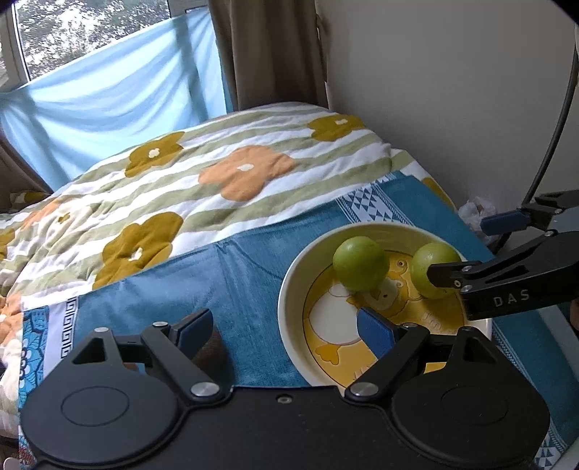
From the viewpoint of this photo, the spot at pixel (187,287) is 287 mm away.
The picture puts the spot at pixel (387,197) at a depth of 345 mm.
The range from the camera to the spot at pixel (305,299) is 251 mm.
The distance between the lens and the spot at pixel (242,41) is 956 mm.
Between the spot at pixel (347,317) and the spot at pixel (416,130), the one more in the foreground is the spot at pixel (347,317).
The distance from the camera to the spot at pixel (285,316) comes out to 216 mm.
